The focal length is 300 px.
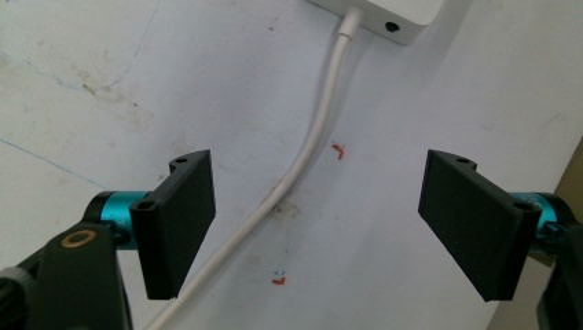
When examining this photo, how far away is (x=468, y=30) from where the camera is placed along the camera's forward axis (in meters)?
0.199

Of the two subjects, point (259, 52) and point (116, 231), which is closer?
point (116, 231)

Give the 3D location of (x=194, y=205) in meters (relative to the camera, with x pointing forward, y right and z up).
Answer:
(0.092, -0.030, -0.012)

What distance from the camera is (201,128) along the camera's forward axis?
7.89 inches

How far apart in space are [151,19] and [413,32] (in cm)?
16.9

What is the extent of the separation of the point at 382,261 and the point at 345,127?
9.5cm

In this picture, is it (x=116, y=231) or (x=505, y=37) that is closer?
(x=116, y=231)

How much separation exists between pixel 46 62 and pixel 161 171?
10.7 centimetres

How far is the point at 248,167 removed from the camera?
201 millimetres

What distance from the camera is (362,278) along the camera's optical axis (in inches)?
7.97

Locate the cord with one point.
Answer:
[310, 147]

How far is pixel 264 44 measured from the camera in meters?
0.199

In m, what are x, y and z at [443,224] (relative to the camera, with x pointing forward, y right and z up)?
(0.097, 0.049, -0.019)

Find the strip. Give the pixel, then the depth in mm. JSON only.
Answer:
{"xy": [399, 17], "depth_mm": 171}

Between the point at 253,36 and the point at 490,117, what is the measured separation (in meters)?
0.168

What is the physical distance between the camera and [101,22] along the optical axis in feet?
0.653

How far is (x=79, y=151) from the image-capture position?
0.201m

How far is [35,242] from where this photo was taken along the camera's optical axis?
0.664 ft
